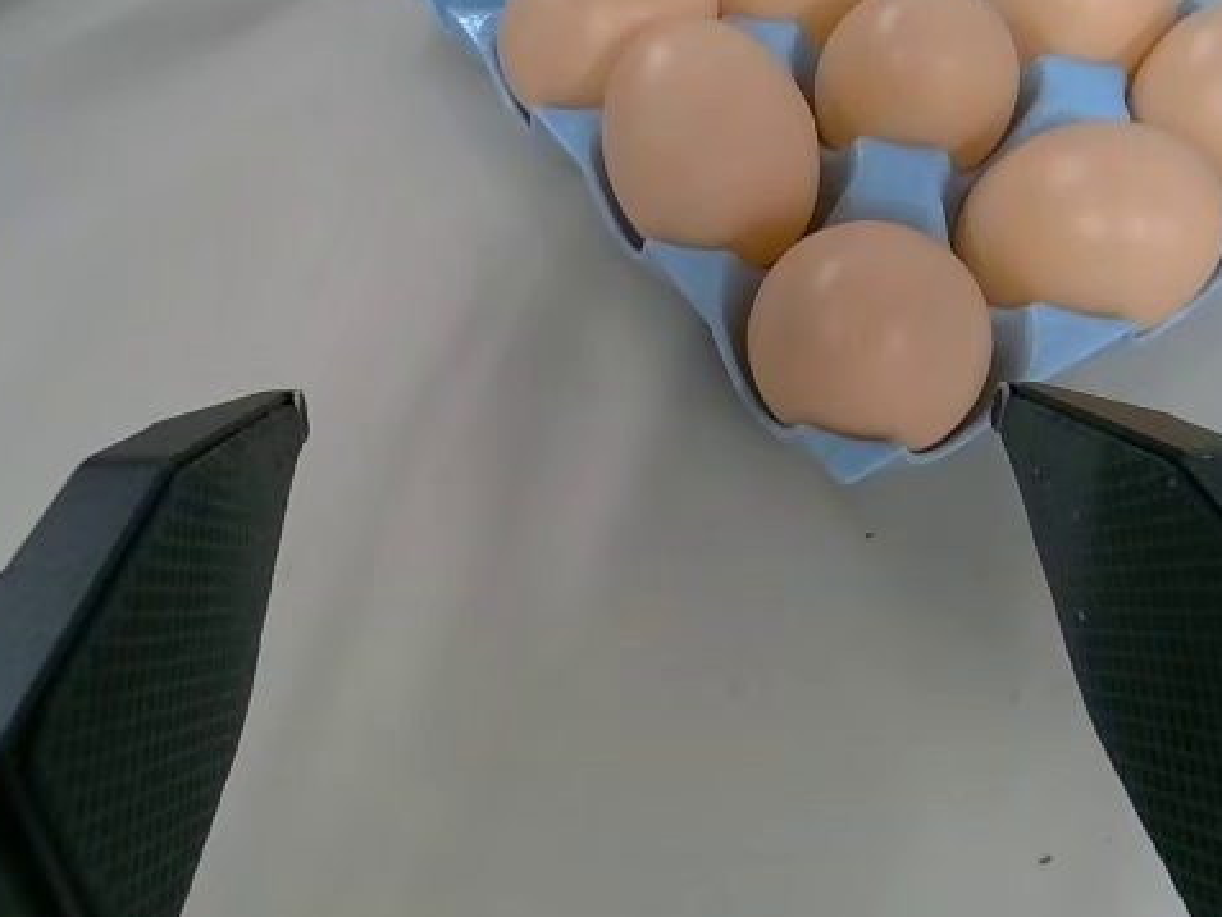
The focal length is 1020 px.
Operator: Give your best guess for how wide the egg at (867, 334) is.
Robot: 4 centimetres
